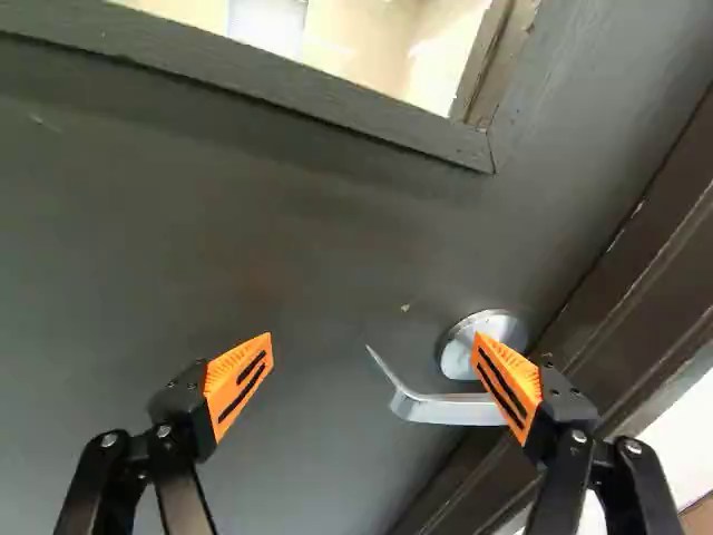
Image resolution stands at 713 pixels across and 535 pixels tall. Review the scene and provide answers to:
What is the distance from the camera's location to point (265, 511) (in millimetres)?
347

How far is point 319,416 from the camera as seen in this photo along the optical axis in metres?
0.27

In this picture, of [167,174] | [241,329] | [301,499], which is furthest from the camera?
[301,499]

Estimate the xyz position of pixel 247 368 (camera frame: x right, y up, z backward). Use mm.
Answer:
(-68, -52, -152)

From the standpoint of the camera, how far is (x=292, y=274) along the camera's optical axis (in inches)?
7.53

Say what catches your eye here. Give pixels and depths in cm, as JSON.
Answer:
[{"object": "silver lever handle", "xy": [451, 409], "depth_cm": 18.8}]

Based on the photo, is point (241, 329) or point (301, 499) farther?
point (301, 499)

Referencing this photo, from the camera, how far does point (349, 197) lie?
0.562 feet

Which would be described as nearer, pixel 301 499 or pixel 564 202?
pixel 564 202

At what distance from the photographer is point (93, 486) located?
83 mm

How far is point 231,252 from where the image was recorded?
17.7cm

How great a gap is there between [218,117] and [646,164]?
0.29m

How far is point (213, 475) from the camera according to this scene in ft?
0.94

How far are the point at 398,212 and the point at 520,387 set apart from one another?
123 mm

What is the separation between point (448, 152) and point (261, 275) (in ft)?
0.48

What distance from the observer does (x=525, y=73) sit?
14.7 cm

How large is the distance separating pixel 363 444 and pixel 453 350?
0.17 meters

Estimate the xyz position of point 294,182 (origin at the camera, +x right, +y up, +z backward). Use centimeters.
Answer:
(-4.4, 5.9, -16.2)
